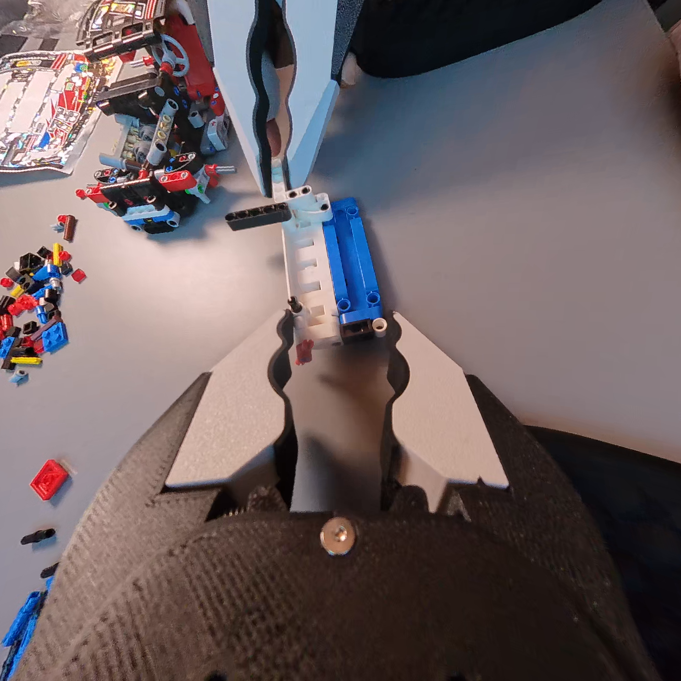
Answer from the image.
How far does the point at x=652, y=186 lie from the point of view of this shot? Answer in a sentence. Seen from the camera, the point at x=652, y=186 lies at a depth of 150 mm.
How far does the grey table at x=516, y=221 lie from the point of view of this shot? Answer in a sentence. Seen from the camera, the grey table at x=516, y=221 lies at a depth of 161 mm.
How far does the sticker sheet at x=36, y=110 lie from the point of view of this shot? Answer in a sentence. Seen from the camera, the sticker sheet at x=36, y=110 lies at a depth of 292 mm.
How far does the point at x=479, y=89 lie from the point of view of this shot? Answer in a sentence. Seen from the camera, the point at x=479, y=89 lies at a depth of 196 mm.
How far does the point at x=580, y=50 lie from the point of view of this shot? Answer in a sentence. Seen from the camera, the point at x=580, y=50 lies at a depth of 187 mm.
